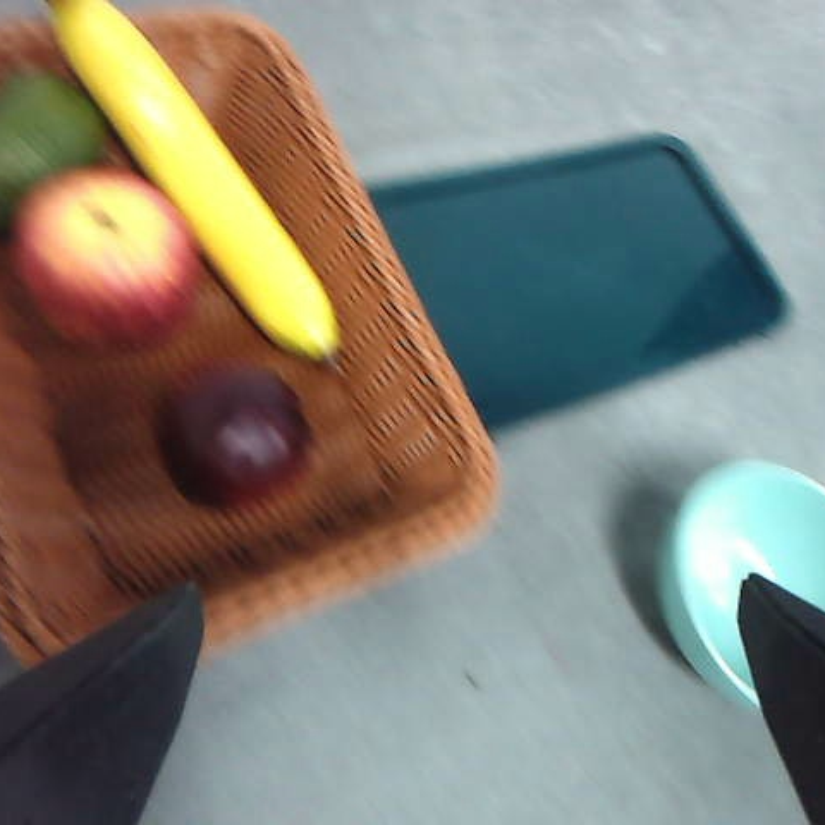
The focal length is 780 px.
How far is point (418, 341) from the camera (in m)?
0.355
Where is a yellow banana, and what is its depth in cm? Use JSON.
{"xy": [195, 172], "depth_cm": 36.4}
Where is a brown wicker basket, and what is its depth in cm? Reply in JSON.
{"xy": [428, 415], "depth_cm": 35.8}
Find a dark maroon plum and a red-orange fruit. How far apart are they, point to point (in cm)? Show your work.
Dark maroon plum: at (234, 435), depth ≈ 30.4 cm
Red-orange fruit: at (102, 256), depth ≈ 31.2 cm
Difference in the image plane ≈ 8.9 cm
Depth difference = 31.2 - 30.4 = 0.8 cm
Straight-line distance = √(difference in the image plane² + depth difference²) = √(8.9² + 0.8²) = 8.9 cm
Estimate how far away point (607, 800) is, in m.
0.360
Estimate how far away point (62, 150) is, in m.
0.346
